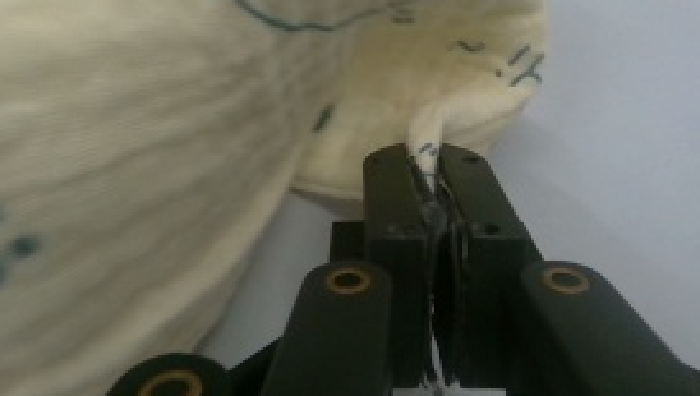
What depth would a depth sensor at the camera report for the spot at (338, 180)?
10.3 centimeters.
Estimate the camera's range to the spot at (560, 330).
6.0 centimeters.
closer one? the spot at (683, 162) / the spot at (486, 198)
The spot at (486, 198).
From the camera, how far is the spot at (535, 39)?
10.9 centimeters.
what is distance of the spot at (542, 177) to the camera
12.5 centimeters.
